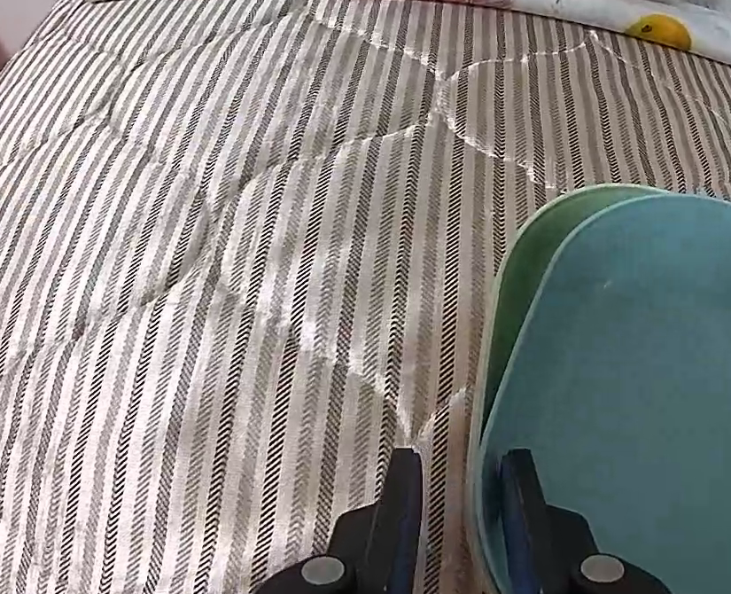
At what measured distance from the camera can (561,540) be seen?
7.7 centimetres

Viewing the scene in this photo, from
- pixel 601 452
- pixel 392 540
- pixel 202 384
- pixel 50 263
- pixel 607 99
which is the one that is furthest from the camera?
pixel 607 99

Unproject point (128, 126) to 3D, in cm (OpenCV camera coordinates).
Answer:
(-10.6, -7.4, 21.5)

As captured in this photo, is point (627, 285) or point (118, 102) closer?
point (627, 285)

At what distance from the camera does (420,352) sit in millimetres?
163

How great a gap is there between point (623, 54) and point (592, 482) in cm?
22.4

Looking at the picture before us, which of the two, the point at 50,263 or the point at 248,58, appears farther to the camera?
the point at 248,58

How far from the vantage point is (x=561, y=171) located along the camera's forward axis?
198 mm

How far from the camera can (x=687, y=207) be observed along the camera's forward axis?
139 millimetres

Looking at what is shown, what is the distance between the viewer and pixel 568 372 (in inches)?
5.23

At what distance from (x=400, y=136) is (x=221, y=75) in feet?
0.295

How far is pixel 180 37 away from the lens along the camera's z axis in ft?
0.801

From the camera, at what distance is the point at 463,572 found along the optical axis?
13.2cm

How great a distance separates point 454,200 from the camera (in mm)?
192

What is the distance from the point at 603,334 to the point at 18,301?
0.199m

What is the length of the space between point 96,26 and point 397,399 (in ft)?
0.875

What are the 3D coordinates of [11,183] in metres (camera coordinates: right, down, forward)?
(-0.160, -0.052, 0.203)
